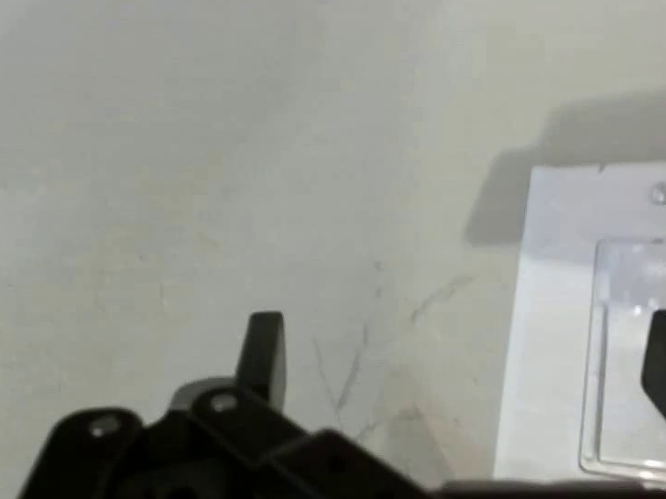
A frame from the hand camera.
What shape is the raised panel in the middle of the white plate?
Rectangular with rounded corners
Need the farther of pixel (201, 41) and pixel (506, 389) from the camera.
I'd go with pixel (201, 41).
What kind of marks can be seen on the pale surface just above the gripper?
There are faint dark scuffs and streaks on it.
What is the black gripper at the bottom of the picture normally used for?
It is used for grasping or pressing things.
